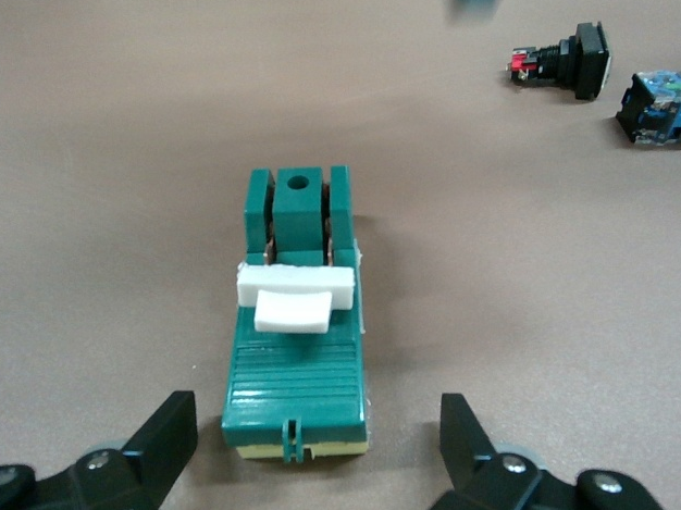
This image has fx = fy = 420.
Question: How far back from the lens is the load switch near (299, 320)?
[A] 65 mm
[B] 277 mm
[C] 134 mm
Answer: C

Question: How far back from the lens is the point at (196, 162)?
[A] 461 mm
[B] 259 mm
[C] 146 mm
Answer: B

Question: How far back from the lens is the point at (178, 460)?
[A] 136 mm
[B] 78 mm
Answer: A

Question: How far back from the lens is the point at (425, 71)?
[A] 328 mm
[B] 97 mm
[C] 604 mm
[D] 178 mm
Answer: A

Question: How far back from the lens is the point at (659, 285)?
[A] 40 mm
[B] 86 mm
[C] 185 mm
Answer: C

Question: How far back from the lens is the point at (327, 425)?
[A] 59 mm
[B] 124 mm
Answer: B

